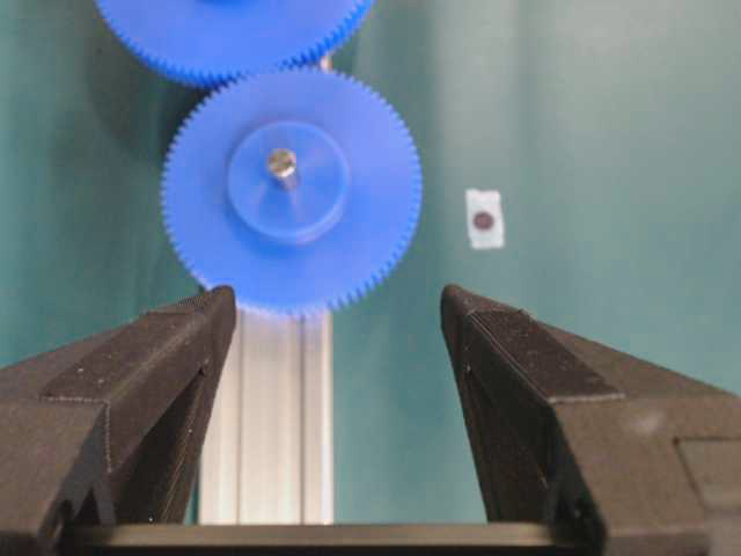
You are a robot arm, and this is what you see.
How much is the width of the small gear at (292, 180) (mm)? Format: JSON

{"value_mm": 120}

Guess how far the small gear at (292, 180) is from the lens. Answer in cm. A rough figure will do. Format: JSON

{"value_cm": 32}

